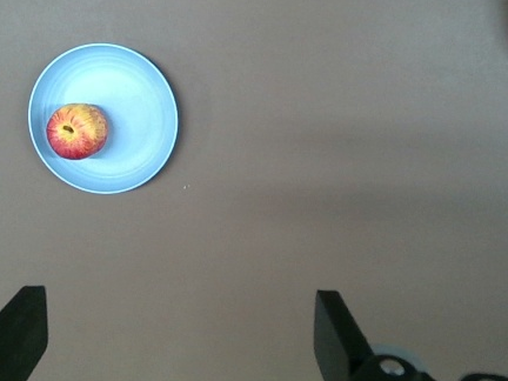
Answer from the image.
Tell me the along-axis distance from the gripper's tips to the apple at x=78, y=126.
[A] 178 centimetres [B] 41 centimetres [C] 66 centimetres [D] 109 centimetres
B
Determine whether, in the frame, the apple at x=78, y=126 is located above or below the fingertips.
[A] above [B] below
A
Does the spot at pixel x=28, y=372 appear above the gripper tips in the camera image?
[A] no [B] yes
A
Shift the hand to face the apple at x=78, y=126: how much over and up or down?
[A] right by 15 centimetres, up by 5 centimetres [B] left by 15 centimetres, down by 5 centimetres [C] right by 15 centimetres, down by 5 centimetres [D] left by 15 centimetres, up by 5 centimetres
D
